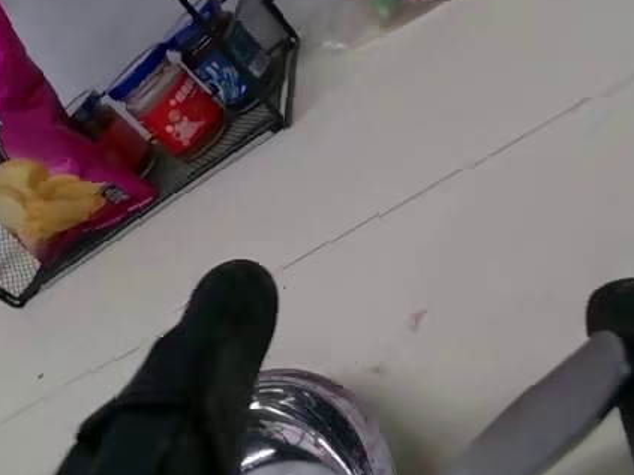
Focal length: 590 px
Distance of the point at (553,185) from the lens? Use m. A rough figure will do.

0.21 m or so.

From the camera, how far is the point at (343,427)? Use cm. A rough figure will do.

The depth is 16 cm.

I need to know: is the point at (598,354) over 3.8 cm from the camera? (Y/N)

Y

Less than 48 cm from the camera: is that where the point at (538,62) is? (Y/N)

Y

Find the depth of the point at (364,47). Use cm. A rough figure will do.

Roughly 45 cm.

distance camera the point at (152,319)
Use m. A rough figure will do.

I'd estimate 0.35 m.

